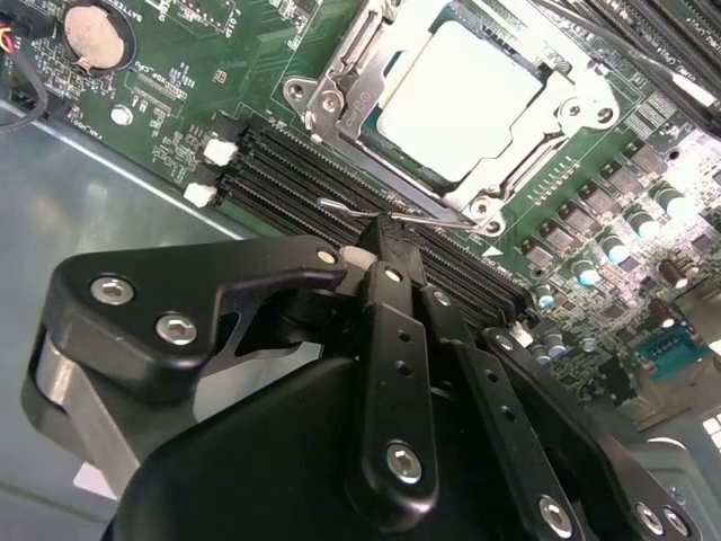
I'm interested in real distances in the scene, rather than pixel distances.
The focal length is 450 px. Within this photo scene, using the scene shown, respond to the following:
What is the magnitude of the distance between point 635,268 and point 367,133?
5.06 inches

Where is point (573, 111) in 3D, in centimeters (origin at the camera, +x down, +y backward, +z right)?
(-5.4, -15.1, 7.4)

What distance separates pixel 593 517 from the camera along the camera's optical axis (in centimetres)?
8.2

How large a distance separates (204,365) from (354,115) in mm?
114

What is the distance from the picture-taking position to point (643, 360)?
21.5 centimetres

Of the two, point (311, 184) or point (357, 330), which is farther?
point (311, 184)

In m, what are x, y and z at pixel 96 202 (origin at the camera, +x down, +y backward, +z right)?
(-0.027, -0.180, -0.107)

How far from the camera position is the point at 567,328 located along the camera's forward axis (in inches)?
8.31

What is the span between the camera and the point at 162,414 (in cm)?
6.7

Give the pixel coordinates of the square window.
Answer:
[462,102]

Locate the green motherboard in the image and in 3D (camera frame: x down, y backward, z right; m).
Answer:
[180, 102], at (-0.062, -0.166, -0.066)

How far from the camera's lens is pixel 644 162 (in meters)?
0.16

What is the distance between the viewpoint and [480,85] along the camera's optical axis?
146 millimetres

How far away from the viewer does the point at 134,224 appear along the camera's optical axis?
183 millimetres

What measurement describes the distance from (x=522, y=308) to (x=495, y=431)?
0.434 feet

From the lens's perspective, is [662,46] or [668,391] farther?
[668,391]

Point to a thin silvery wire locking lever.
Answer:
[335, 205]

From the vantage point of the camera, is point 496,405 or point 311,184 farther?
point 311,184

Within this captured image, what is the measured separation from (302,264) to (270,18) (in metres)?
0.10

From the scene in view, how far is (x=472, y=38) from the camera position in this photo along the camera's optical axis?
138mm
